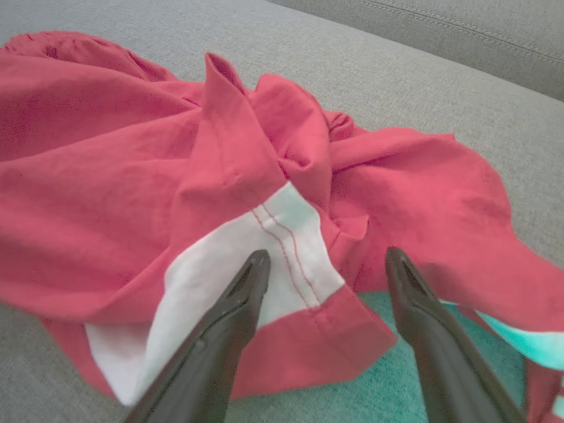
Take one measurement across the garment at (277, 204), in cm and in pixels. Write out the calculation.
Physical size ≈ 12.8 cm
Opposite edges: (269, 74), (290, 388)
Size in pixels = √((290 - 269)² + (388 - 74)²) = 315 px
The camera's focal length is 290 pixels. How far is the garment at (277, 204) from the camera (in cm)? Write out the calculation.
Distance from the camera = focal length × physical size / size in pixels = 290 × 12.8 / 315 = 11.8 cm
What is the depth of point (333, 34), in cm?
26.8
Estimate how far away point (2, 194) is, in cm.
11.0
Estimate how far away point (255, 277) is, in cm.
9.0
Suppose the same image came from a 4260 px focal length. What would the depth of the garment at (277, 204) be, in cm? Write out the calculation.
Distance from the camera = focal length × physical size / size in pixels = 4260 × 12.8 / 315 = 173.1 cm
